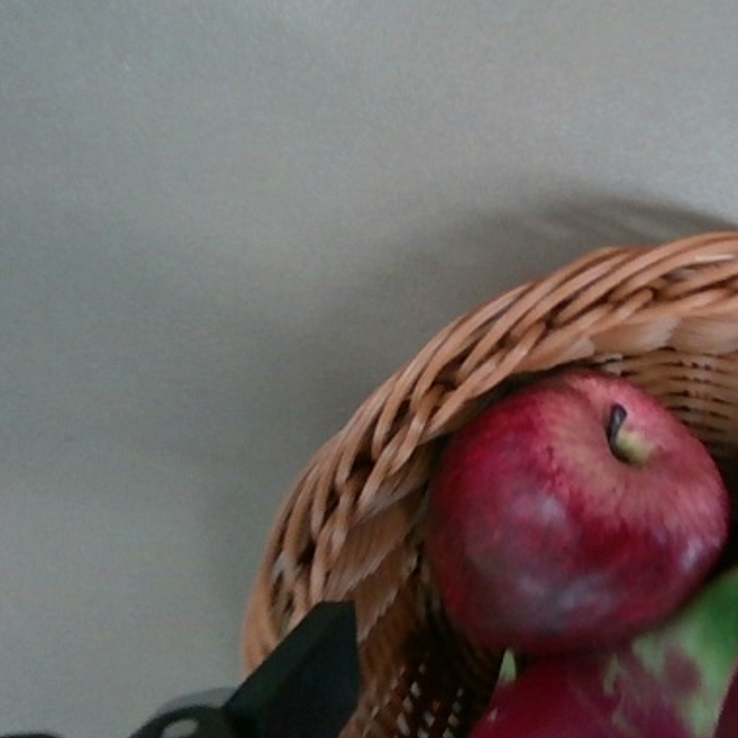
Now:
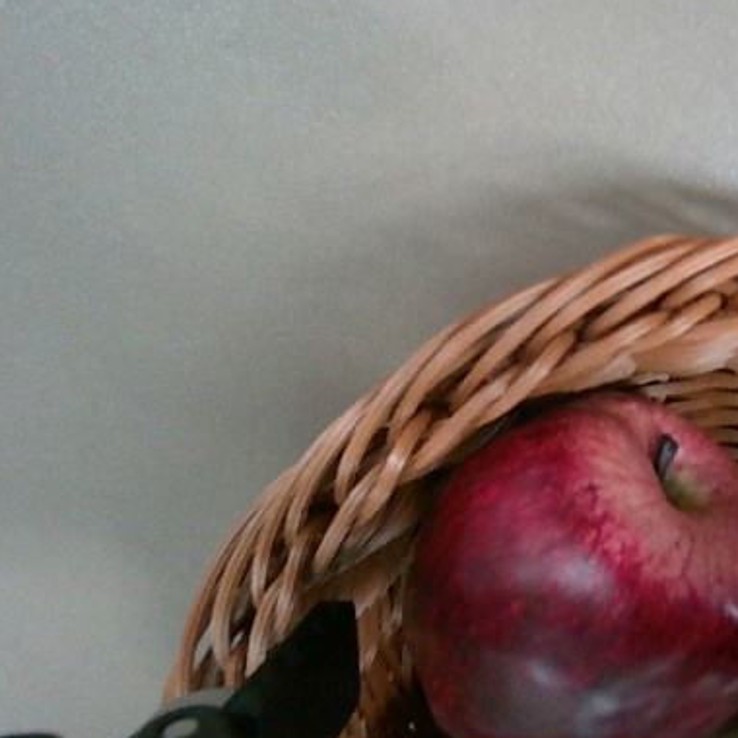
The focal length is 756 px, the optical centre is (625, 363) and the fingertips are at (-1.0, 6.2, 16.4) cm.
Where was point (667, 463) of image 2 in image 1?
[617, 427]
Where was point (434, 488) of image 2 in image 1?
[440, 449]
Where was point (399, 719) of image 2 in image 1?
[416, 648]
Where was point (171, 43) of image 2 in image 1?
[213, 107]
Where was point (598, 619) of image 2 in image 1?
[553, 543]
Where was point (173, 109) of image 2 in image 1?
[214, 158]
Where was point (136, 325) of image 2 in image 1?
[190, 333]
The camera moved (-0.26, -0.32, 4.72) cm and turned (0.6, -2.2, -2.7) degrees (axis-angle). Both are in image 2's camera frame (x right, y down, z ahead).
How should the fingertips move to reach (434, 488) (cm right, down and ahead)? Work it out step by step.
Same point in image 1: (440, 449)
Lens distortion: small
With the camera's turn undone = (440, 449) rotated by (-0.6, 2.2, 2.7) degrees = (466, 448)
Shift in y = 448 - 488 = -40 px
Pixels from centre = 448 - 363 = 85 px
Depth = (focal length * move down - pixels from centre * move ahead) / shift = (756 * (-0.32) - 85 * 4.72) / (-40) = (-241.92 - 401.2) / (-40) = -643.12 / (-40) = 16.1 cm
Right of the camera = (x - centre x) * depth / focal length = (434 - 625) * 16.1 / 756 = -4.1 cm
Down from the camera = (y - centre y) * depth / focal length = (488 - 363) * 16.1 / 756 = 2.7 cm
Offset = (right, down, depth) - fingertips = (-4.1, 2.7, 16.1) - (-1.0, 6.2, 16.4) = (-3.1, -3.5, -0.3) cm
If I closed now, would that point be between the fingertips? no
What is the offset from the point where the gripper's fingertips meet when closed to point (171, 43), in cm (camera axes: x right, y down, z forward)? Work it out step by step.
Same point in image 1: (213, 107)
Lens distortion: small
With the camera's turn undone = (213, 107) rotated by (-0.6, 2.2, 2.7) degrees = (263, 103)
Shift in x = 263 - 171 = 92 px
Pixels from centre = 263 - 625 = -362 px
Depth = (focal length * move right - pixels from centre * move ahead) / shift = (756 * (-0.26) - (-362) * 4.72) / 92 = (-196.56 - (-1708.64)) / 92 = 1512.08 / 92 = 16.4 cm
Right of the camera ≈ -10.0 cm
Down from the camera ≈ -7.0 cm
Offset = (right, down, depth) - fingertips = (-10.0, -7.0, 16.4) - (-1.0, 6.2, 16.4) = (-9.0, -13.2, 0.0) cm
If I closed now, would that point be between the fingertips? no
